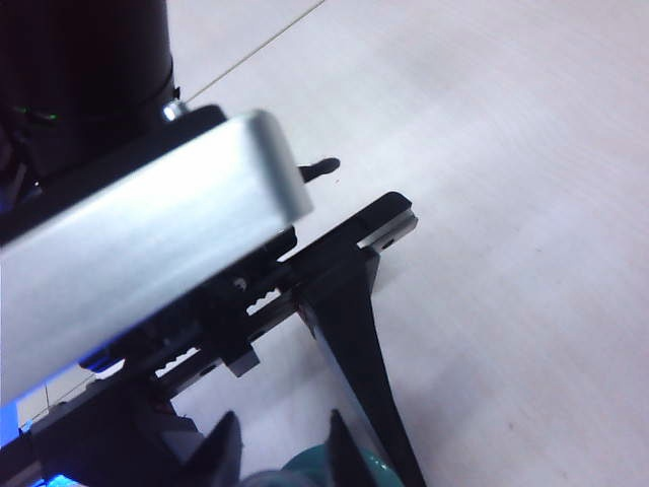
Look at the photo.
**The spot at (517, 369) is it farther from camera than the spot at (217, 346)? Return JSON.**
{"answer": true}

